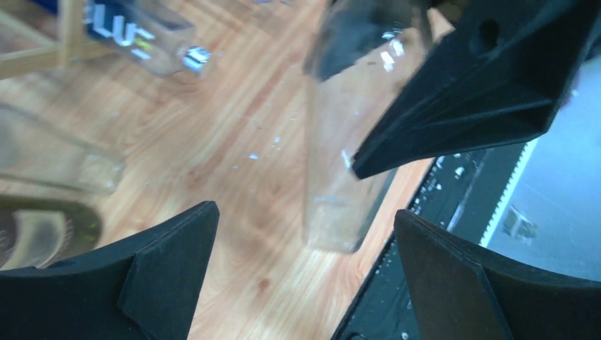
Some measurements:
- If you covered the half of the photo that doesn't show the wine bottle at [51, 228], which half would stay visible, left or right?
= left
- If I add a logo on one half, which half keeps it off the part of the rack at [74, 49], left or right?
= right
- If the rack at [74, 49] were pushed to the left in the image, would it end up nearer the photo's centre?
= no
